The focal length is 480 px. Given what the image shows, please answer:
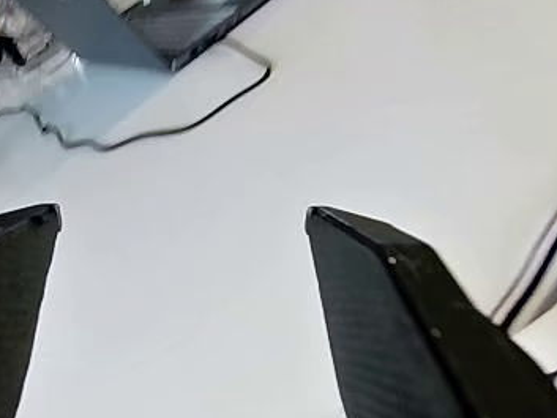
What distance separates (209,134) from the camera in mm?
419

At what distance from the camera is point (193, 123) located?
443 mm

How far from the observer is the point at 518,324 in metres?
0.204

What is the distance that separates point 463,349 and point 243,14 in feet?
2.003

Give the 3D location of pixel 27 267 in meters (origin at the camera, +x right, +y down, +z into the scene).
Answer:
(-0.045, 0.011, 0.080)

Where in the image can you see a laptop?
[161,14]

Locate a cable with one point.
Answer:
(218, 109)

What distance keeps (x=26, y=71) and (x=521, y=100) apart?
0.929 metres

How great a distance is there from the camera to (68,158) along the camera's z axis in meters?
0.502

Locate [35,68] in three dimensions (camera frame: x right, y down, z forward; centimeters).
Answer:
(-49.5, -28.8, 90.6)

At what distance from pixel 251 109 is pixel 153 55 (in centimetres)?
21.4

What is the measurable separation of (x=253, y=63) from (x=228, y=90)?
0.152 ft

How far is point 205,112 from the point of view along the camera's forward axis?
452 millimetres

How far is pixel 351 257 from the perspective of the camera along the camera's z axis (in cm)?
8.4

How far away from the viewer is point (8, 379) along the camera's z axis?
0.235 ft

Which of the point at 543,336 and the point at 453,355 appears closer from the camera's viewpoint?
the point at 453,355

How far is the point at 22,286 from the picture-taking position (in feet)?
0.256
